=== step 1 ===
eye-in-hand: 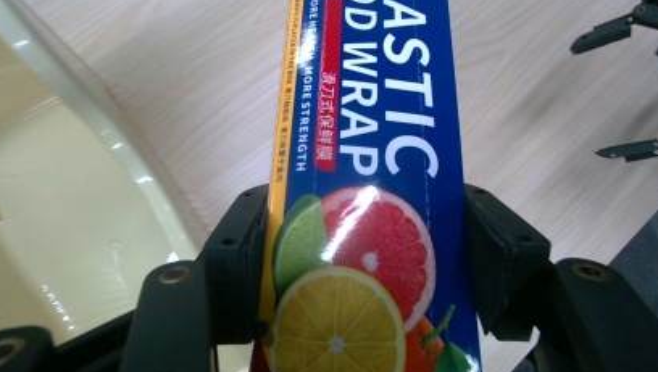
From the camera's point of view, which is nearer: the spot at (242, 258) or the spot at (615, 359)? The spot at (615, 359).
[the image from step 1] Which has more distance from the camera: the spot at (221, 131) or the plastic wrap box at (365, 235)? The spot at (221, 131).
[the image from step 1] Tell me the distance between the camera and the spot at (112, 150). 175 millimeters.
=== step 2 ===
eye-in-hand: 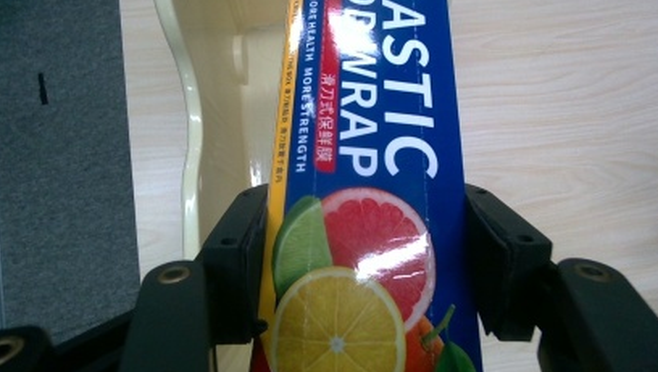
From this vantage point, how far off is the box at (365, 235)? 85 millimeters.
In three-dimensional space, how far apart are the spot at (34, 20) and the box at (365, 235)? 1534 millimeters.
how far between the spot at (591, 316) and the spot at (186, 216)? 206 millimeters.
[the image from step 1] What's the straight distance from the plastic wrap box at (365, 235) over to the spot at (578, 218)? 377 millimeters.
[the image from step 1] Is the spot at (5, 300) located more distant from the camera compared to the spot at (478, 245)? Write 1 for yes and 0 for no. 1
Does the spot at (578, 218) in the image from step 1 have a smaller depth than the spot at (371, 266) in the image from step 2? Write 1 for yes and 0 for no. 0
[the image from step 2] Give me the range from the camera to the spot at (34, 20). 1134 millimeters.
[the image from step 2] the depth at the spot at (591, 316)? 56 millimeters.
